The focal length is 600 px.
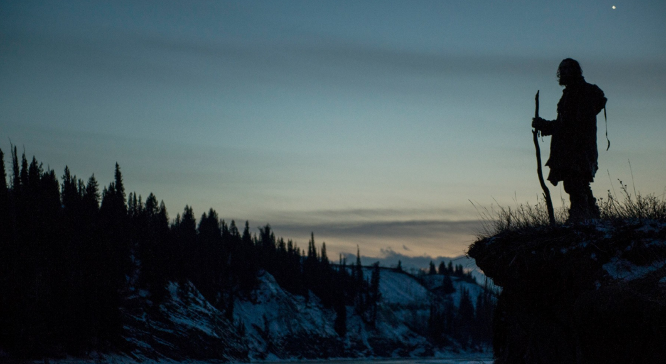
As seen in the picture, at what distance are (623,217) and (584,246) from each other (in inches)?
34.6

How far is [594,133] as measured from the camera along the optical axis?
12055mm

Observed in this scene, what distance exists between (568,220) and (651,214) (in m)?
1.39

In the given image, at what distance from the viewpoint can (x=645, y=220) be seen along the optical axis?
9.32m

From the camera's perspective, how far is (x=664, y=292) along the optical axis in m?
7.72

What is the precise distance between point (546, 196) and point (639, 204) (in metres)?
1.98

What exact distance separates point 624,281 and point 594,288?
55 centimetres

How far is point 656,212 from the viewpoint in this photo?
9492 mm

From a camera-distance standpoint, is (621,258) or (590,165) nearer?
(621,258)

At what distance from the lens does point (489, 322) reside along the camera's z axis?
12.9 meters

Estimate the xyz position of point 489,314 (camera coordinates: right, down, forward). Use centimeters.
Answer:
(334, 283, 1284)

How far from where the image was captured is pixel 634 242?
29.5 ft

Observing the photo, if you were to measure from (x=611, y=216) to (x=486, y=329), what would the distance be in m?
4.07

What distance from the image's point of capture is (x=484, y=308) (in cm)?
1202

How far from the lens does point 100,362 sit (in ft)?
259

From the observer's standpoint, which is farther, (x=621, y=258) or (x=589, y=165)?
(x=589, y=165)

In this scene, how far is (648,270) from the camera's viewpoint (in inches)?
336

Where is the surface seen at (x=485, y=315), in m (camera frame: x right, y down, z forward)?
(2.96, 2.60, 11.67)

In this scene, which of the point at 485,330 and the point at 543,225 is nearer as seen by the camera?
the point at 543,225

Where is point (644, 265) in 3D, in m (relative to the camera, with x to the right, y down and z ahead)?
(4.50, 1.21, 8.69)

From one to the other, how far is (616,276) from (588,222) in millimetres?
1324
